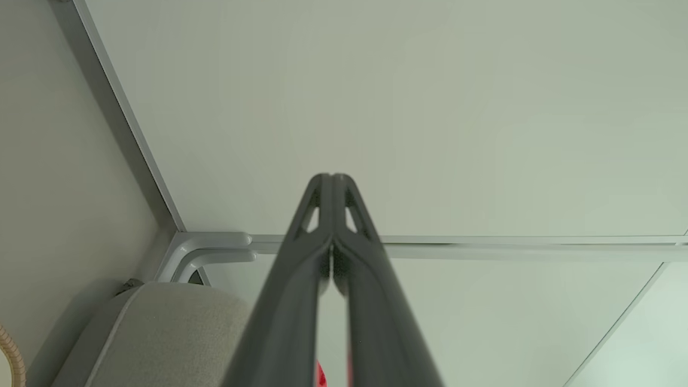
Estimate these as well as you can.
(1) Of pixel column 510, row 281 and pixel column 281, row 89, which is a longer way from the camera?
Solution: pixel column 510, row 281
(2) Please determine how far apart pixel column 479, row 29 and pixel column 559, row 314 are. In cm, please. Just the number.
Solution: 69.5
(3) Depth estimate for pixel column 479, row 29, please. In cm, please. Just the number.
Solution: 51.9
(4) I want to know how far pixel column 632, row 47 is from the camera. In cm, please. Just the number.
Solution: 52.6
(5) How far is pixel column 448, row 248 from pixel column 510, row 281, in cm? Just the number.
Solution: 17.5
